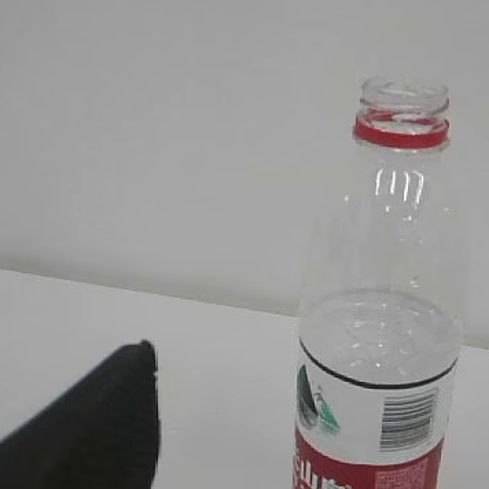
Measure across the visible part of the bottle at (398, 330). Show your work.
True size ~ 5.9 cm
Endpoints: (300, 326), (462, 333)
Size in the image = sqrt((462 - 300)**2 + (333 - 326)**2) = 162 px
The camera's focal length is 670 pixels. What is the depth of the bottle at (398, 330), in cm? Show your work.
Depth = focal length * true size / size in the image = 670 * 5.9 / 162 = 24.4 cm
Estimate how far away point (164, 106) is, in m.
0.46
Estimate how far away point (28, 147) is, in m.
0.49
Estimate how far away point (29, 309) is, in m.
0.48
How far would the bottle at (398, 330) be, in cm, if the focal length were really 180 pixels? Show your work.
Depth = focal length * true size / size in the image = 180 * 5.9 / 162 = 6.6 cm
